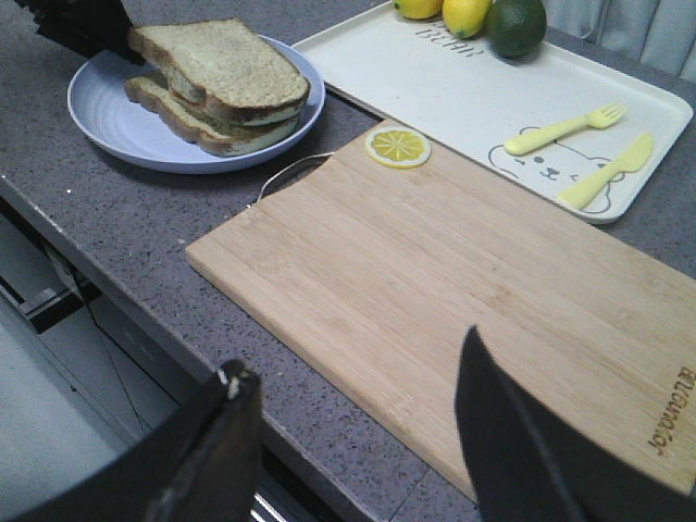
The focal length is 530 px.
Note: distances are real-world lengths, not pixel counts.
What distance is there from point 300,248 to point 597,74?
44.4 cm

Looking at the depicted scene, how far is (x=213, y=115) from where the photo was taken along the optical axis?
439 millimetres

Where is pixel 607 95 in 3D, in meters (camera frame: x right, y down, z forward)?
(0.288, -0.168, 0.592)

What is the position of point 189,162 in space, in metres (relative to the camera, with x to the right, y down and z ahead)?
(-0.120, -0.067, 0.416)

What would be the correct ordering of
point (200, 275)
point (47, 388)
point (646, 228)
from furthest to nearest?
point (47, 388) → point (646, 228) → point (200, 275)

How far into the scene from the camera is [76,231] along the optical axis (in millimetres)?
400

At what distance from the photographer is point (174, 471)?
73 millimetres

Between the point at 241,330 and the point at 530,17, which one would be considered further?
the point at 530,17

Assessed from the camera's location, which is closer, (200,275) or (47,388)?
(200,275)

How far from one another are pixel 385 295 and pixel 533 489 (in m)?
0.29

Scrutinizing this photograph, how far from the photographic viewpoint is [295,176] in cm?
45.7

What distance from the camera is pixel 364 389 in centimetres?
31.3

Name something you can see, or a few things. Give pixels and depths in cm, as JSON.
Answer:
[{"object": "yellow fork", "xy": [560, 129], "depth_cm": 52.1}, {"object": "brown-crusted bread slice", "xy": [223, 60], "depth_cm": 47.0}]

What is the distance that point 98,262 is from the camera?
1.253ft

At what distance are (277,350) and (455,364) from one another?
0.11 m

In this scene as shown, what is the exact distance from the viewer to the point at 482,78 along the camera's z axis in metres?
0.59

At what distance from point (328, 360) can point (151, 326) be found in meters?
0.13

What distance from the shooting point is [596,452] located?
75mm
